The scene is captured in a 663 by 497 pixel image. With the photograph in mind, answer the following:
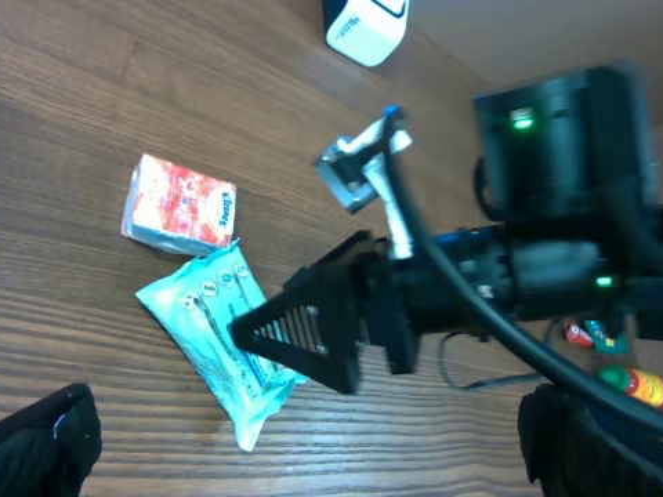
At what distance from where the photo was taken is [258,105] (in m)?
0.421

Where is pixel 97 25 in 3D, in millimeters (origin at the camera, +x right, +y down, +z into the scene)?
(-180, -171, 336)

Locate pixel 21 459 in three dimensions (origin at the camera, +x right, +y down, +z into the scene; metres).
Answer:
(-0.050, 0.034, 0.070)

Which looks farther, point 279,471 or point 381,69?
point 381,69

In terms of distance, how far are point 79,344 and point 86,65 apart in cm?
20.3

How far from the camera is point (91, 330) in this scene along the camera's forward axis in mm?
267

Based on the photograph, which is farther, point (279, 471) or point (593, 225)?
point (279, 471)

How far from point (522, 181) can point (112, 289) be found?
24.5 cm

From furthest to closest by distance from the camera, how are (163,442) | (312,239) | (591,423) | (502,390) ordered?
(502,390) > (312,239) > (163,442) > (591,423)

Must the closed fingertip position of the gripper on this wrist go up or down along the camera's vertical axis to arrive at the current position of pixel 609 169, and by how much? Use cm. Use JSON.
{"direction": "up", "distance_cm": 6.4}

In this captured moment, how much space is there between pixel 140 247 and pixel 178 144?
0.095m

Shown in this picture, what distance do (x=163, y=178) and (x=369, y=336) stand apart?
175 millimetres

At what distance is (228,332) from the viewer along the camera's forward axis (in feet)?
0.962

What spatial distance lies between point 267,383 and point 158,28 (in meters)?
0.305

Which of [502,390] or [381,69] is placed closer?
[502,390]

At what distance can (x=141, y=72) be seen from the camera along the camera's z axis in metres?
0.349

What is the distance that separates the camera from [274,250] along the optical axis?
0.377 metres

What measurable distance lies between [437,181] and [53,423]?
0.554 m

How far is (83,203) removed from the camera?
0.287 m

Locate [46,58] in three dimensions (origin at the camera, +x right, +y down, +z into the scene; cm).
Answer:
(-19.8, -13.2, 30.2)

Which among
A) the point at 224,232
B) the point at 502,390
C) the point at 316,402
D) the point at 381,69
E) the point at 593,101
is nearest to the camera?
the point at 593,101

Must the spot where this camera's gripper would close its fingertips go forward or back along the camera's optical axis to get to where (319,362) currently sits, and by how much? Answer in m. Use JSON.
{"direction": "forward", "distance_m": 0.139}

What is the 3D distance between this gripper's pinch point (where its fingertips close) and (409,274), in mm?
149

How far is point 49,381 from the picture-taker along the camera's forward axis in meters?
0.244

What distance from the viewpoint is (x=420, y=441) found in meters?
0.417

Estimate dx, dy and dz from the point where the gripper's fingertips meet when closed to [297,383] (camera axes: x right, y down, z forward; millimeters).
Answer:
(-23, 72, 256)

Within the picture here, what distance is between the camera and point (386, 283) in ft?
0.723
